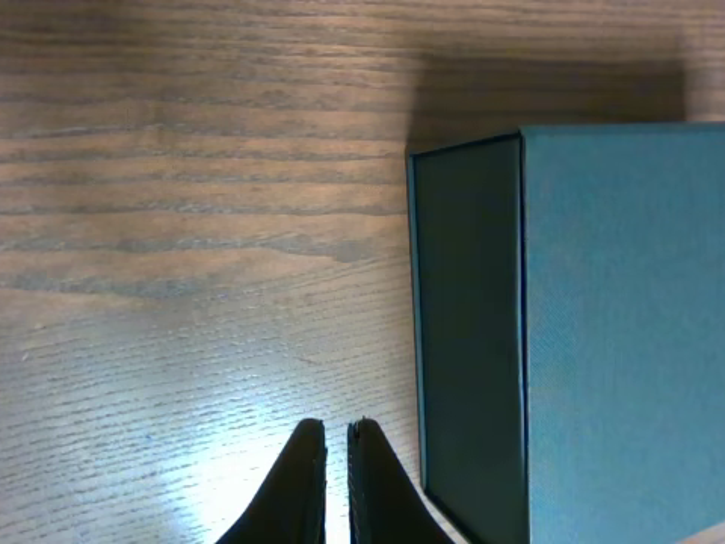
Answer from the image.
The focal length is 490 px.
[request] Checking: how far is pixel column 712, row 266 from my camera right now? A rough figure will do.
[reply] 0.21m
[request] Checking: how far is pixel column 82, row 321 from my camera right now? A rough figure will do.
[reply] 0.19m
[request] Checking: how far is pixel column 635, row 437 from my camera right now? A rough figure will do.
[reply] 0.20m
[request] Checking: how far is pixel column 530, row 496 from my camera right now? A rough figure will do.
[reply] 0.18m
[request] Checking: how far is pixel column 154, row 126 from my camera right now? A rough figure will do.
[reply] 0.19m
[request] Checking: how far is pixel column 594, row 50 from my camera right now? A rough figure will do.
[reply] 0.28m
